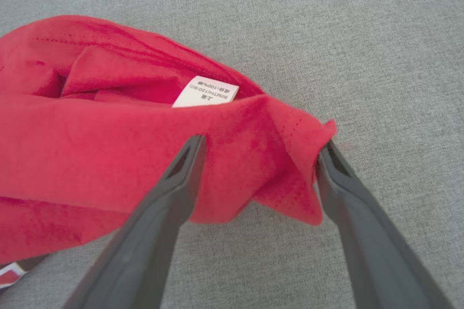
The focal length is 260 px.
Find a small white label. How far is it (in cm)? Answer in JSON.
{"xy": [205, 92], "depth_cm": 14.4}
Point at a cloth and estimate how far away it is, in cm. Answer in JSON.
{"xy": [57, 134], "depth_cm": 12.3}
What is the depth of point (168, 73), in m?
0.15
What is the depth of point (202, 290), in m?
0.13
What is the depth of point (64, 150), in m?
0.12
